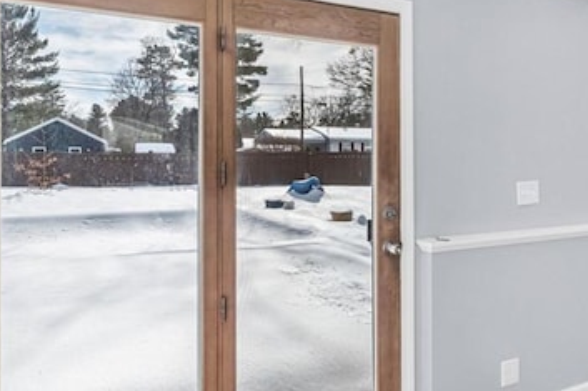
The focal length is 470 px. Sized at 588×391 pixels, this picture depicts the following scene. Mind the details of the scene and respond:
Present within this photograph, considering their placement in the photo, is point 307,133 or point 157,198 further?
point 307,133

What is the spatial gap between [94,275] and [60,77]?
71 centimetres

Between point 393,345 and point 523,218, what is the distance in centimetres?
102

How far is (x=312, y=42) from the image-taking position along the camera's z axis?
202cm

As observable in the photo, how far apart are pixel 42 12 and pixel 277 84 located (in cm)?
94

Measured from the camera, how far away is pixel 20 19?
4.63 feet

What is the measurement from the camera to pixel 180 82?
1.72 m

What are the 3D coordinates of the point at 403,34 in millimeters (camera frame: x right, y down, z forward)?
(498, -760, 2222)

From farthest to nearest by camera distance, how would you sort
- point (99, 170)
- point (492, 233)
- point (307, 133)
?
point (492, 233) > point (307, 133) > point (99, 170)

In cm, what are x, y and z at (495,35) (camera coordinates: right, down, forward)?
(101, -83, 252)

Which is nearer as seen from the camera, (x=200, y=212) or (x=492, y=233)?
(x=200, y=212)

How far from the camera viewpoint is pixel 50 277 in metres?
1.53

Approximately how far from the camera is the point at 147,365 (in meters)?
1.74

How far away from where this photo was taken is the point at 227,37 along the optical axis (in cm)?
180

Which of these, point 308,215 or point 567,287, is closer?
point 308,215

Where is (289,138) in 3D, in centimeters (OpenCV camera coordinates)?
(-3, -25, 199)

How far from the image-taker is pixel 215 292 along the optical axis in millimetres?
1836

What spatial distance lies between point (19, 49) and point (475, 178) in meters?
2.14

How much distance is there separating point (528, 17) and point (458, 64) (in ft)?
1.94

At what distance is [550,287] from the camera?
2.83m

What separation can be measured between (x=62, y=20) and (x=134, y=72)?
0.30 m

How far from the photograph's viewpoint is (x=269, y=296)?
6.54 ft

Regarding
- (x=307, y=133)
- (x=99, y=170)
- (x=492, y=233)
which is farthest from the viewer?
(x=492, y=233)
